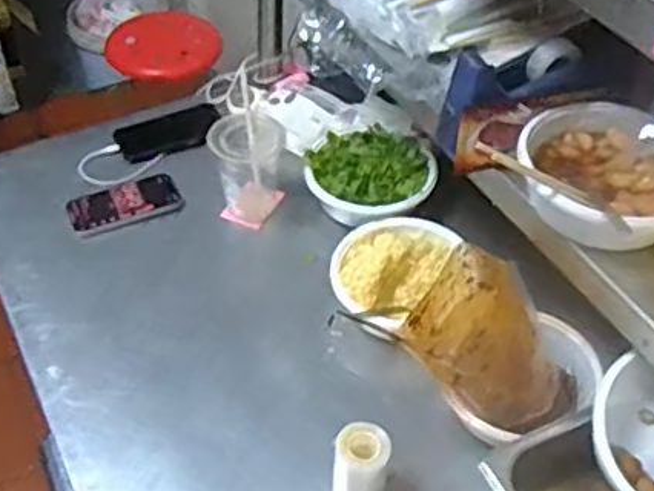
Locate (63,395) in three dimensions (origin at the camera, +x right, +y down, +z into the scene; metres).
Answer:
(-0.291, 0.166, 0.961)

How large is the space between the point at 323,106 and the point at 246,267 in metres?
0.274

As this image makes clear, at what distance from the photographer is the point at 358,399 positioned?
986mm

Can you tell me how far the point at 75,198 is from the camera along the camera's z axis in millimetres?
1182

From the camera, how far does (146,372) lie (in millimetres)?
1006

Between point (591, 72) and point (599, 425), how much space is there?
34.3 centimetres

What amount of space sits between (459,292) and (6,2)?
84.32 inches

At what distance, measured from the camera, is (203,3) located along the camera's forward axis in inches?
111.08

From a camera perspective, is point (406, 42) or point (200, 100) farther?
point (200, 100)

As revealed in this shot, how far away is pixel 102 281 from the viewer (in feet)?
3.634

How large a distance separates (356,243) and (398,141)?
18.9 cm

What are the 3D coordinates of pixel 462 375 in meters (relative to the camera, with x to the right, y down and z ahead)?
(0.132, 0.126, 0.849)

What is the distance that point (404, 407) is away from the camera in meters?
0.982

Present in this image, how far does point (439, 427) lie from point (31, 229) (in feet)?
1.963

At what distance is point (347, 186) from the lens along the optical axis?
1136 mm

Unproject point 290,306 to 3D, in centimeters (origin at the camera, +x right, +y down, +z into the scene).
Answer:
(-4.4, 7.5, 107.0)

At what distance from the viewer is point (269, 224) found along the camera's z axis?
1.156 meters

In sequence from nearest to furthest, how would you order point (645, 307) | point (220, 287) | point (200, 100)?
1. point (645, 307)
2. point (220, 287)
3. point (200, 100)

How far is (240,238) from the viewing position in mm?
1146

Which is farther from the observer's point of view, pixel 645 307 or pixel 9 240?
pixel 9 240

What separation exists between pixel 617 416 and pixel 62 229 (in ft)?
2.415

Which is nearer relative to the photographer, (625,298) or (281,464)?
(625,298)

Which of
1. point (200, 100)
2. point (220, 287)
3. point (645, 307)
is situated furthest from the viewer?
point (200, 100)
